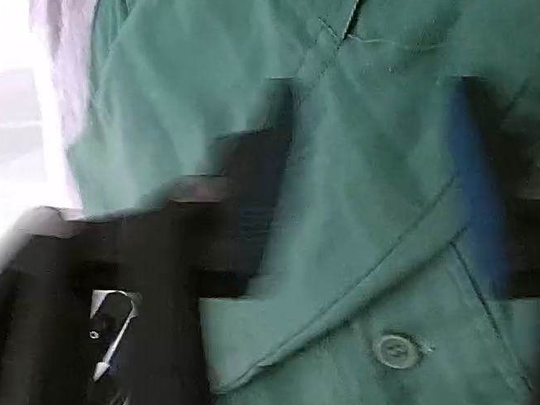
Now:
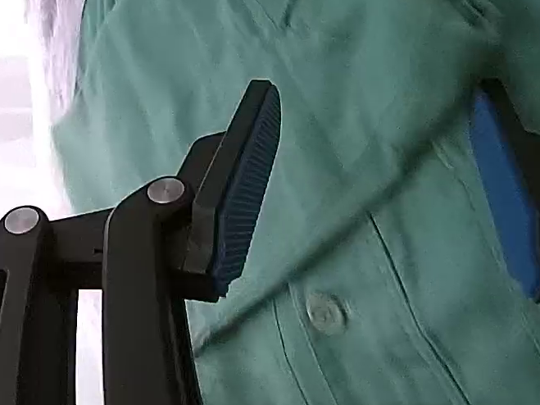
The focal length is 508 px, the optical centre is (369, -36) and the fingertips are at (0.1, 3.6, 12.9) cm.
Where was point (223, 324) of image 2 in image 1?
[272, 359]
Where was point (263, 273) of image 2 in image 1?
[321, 311]
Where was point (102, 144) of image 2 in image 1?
[123, 168]
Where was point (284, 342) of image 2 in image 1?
[345, 377]
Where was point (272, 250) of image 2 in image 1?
[329, 281]
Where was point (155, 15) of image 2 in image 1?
[177, 26]
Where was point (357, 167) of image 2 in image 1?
[443, 198]
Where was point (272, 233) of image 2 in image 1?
[328, 261]
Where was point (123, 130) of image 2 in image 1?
[145, 153]
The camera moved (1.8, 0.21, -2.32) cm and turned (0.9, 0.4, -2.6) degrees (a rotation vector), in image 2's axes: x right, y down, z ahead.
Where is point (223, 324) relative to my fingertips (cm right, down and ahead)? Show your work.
Same point in image 1: (272, 359)
Lens distortion: too large to triangulate
Estimated depth ≈ 19.6 cm
Right of the camera ≈ -7.2 cm
Down from the camera ≈ 17.7 cm
From the fingertips = (right, down, depth) - fingertips = (-7.2, 17.7, 19.6) - (0.1, 3.6, 12.9) = (-7.3, 14.1, 6.7) cm
Would the fingertips close on that exact spot? no
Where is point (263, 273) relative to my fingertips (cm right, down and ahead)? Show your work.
Same point in image 1: (321, 311)
Lens distortion: too large to triangulate
Estimated depth ≈ 17.7 cm
Right of the camera ≈ -4.3 cm
Down from the camera ≈ 12.7 cm
From the fingertips = (right, down, depth) - fingertips = (-4.3, 12.7, 17.7) - (0.1, 3.6, 12.9) = (-4.4, 9.1, 4.8) cm
Would the fingertips close on that exact spot? no
